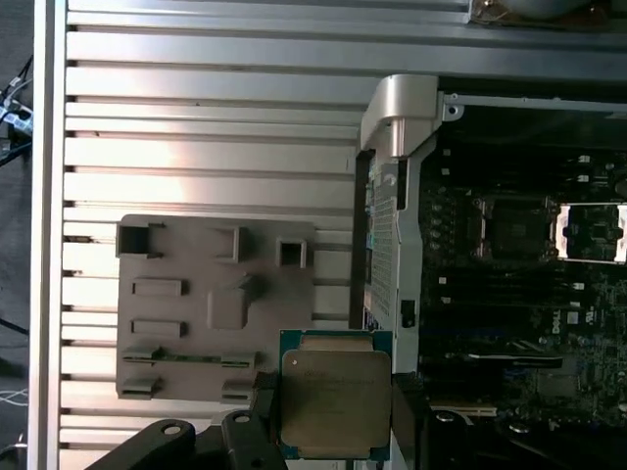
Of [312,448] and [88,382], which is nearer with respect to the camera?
[312,448]

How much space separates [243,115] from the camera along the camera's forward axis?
437 millimetres

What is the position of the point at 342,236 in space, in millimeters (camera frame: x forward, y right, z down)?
(441, 33, -4)

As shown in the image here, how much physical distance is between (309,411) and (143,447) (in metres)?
0.07

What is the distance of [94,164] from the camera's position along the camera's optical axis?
43.5 centimetres

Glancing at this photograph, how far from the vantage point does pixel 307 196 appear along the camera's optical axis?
43.9 centimetres

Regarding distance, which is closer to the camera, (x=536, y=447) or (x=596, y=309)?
(x=536, y=447)

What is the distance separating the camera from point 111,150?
1.429 feet

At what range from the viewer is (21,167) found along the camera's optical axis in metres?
1.25

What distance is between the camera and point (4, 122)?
1.19 m

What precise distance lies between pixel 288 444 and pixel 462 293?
0.33 m

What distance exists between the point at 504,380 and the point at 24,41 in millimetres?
1626

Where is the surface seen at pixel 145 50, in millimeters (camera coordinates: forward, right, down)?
(433, -190, -214)

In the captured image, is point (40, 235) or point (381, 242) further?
point (40, 235)

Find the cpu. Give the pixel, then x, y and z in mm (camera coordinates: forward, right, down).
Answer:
(335, 403), at (144, 8, 61)

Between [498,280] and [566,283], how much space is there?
0.255ft

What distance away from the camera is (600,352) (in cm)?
42.9

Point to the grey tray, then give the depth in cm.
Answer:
(217, 295), 29.6 cm

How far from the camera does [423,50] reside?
43.7cm

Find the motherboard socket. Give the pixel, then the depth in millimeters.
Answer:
(511, 228), 422 millimeters
